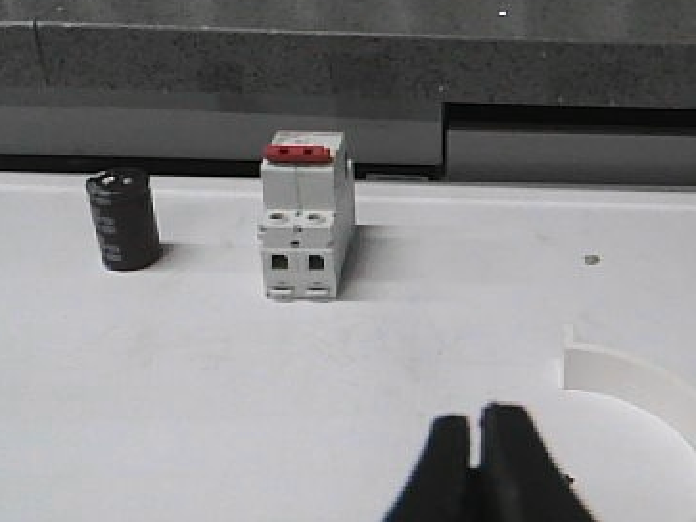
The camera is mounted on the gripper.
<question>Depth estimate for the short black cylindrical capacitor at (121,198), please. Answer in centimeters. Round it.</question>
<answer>47</answer>
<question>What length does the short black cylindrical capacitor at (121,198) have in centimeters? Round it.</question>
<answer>5</answer>
